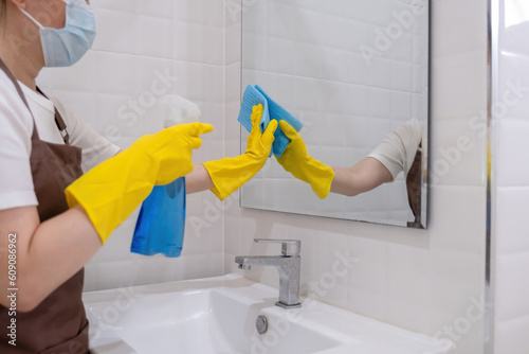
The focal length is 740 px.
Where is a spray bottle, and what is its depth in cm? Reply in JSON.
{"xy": [166, 198], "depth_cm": 129.3}
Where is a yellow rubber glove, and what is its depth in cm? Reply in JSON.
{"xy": [134, 175], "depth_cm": 111.9}
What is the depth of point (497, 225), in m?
1.242
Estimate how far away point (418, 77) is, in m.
1.336
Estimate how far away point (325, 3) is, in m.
1.565
